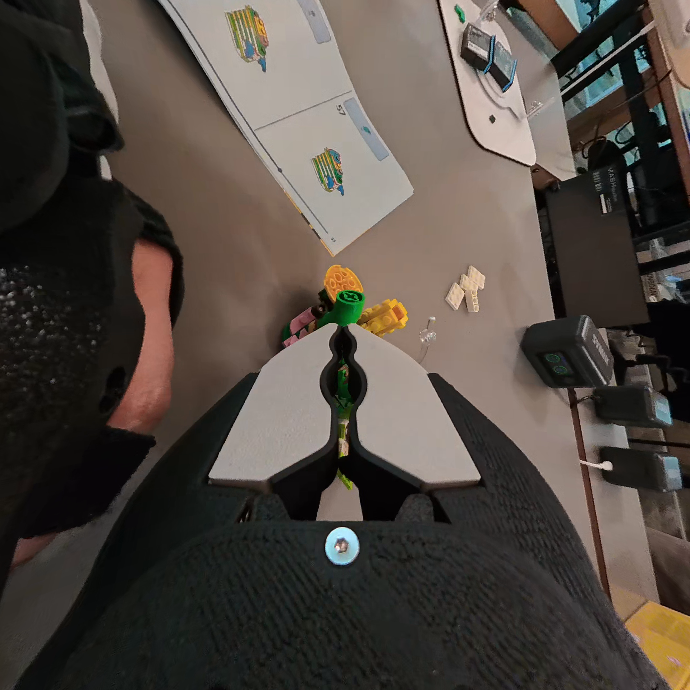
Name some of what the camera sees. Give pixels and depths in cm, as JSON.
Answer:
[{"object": "white board", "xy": [496, 142], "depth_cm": 37.7}, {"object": "open instruction booklet", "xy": [317, 123], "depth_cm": 22.9}, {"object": "orange round plate", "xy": [343, 280], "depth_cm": 18.4}, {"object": "grey desk", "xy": [224, 242], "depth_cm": 17.9}]

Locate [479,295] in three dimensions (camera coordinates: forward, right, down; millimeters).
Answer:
(312, 145, -53)

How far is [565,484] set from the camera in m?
0.341

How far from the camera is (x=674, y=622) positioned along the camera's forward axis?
1.188 feet

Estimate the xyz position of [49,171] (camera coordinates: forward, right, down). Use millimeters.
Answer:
(48, -49, -29)

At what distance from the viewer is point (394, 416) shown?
8.0cm

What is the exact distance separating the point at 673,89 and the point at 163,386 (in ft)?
6.834

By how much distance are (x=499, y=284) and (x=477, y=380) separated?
0.415 ft

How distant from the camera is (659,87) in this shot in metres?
1.247

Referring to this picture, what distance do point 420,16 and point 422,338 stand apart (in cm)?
38.7

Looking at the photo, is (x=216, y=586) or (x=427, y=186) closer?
(x=216, y=586)

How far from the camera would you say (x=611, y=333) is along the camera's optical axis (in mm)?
2098

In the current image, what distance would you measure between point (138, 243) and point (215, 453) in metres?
0.065

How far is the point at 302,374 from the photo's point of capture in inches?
3.74

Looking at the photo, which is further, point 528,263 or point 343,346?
point 528,263

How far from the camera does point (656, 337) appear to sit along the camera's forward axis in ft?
4.216

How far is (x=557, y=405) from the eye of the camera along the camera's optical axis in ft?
1.189

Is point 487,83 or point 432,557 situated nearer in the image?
point 432,557
